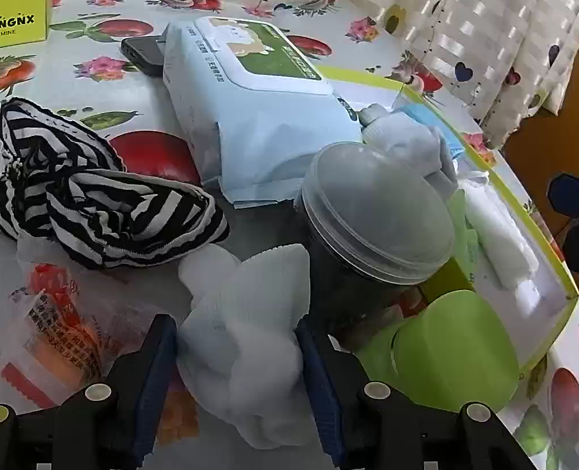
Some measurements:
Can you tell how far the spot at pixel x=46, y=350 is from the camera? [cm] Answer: 8.0 cm.
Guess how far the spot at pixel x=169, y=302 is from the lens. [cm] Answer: 14.0 cm.
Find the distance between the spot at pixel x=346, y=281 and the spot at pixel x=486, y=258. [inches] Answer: 7.0 in.
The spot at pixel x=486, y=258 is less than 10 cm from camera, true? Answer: No.
